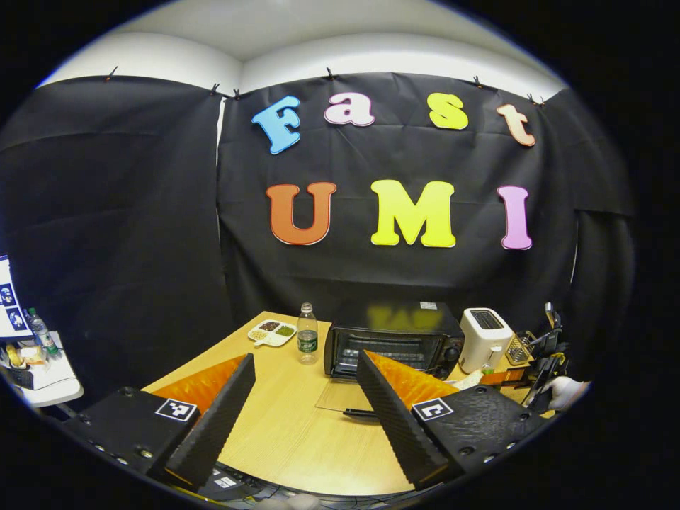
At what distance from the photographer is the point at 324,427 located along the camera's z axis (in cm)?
34.7

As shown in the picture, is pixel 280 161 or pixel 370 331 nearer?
pixel 370 331

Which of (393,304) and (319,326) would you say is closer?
(393,304)

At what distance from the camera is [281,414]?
0.375 m

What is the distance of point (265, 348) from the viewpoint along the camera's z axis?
64.9cm

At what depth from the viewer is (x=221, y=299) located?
0.960 m

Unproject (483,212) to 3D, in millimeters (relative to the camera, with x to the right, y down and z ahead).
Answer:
(580, -194, 759)

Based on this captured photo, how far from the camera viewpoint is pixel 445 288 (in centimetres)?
82.7

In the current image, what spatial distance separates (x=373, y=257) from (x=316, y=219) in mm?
289

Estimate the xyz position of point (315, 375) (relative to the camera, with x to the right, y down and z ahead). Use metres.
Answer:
(-0.056, 0.373, 0.533)

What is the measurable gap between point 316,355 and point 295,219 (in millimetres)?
613

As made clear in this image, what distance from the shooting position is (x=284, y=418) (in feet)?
1.191

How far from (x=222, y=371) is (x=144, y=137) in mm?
1018

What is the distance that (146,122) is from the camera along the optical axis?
0.500 m

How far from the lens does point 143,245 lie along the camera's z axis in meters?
0.612

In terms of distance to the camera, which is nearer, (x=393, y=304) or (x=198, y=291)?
(x=393, y=304)

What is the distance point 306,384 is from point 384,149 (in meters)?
0.942

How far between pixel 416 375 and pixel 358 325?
15.90 inches

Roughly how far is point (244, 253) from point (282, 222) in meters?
0.253

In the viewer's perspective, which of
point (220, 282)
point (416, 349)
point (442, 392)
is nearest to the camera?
point (442, 392)

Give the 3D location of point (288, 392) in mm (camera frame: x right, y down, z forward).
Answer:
(-116, 390, 459)

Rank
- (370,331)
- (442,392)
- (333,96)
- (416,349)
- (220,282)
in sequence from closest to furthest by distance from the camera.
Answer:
(442,392)
(370,331)
(416,349)
(333,96)
(220,282)

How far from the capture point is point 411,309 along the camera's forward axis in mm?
580
